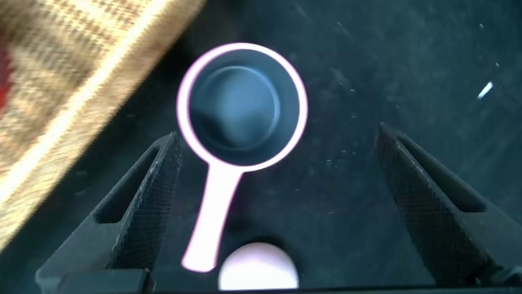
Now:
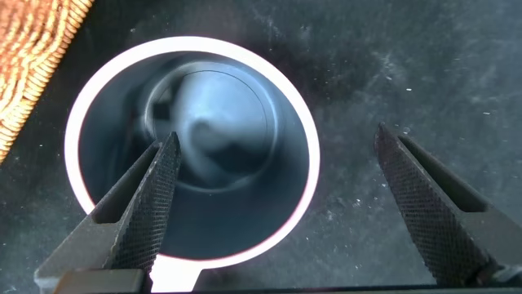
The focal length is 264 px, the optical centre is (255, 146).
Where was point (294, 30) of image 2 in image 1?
[287, 55]
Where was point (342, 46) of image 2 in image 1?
[314, 65]
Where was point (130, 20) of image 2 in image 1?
[200, 45]
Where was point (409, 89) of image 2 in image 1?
[352, 90]
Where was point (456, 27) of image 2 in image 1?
[373, 58]
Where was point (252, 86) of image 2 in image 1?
[265, 83]
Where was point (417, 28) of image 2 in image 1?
[352, 57]
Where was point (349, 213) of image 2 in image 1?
[324, 169]
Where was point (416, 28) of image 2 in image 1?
[352, 57]
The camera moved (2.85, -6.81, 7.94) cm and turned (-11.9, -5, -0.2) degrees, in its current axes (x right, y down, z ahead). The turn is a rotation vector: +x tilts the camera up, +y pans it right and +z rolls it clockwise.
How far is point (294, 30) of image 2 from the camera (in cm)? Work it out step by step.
Match in image 1: (287, 55)
Lens distortion: small
Corrected for the turn = (287, 55) rotated by (11.9, 5, 0.2) degrees = (316, -14)
Disparity in y = -14 - 30 = -44 px
Pixels from centre = -14 - 146 = -160 px
Depth = (focal length * move down - pixels from centre * move ahead) / disparity = (264 * (-6.81) - (-160) * 7.94) / (-44) = (-1797.84 - (-1270.4)) / (-44) = -527.44 / (-44) = 12.0 cm
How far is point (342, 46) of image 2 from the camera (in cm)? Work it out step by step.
Match in image 1: (314, 65)
Lens distortion: small
Corrected for the turn = (314, 65) rotated by (11.9, 5, 0.2) degrees = (346, -3)
Disparity in y = -3 - 46 = -49 px
Pixels from centre = -3 - 146 = -149 px
Depth = (focal length * move down - pixels from centre * move ahead) / disparity = (264 * (-6.81) - (-149) * 7.94) / (-49) = (-1797.84 - (-1183.06)) / (-49) = -614.78 / (-49) = 12.5 cm
